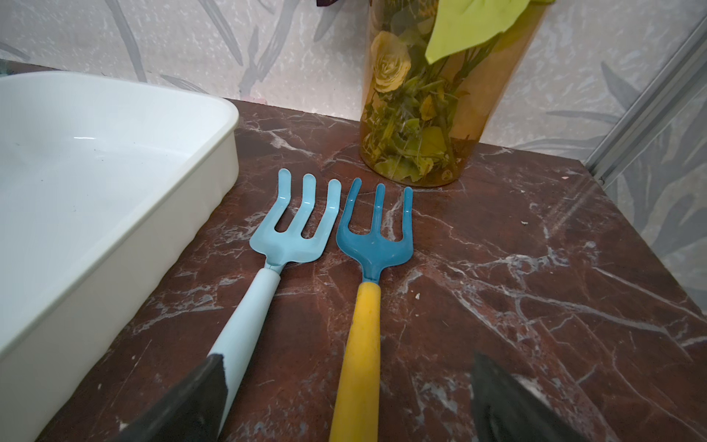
(1) What's the end-effector-frame vertical offset between the gripper's line and the yellow handle at pixel 354,422? Report lengths in inches. Answer in JSON. Positive means down.
Solution: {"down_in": 2.2}
(2) If the hand keeps moving straight where it points, how far until the fingertips are level with the yellow handle at pixel 354,422? Report lengths in inches. Answer in JSON.
Solution: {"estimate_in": 0.4}
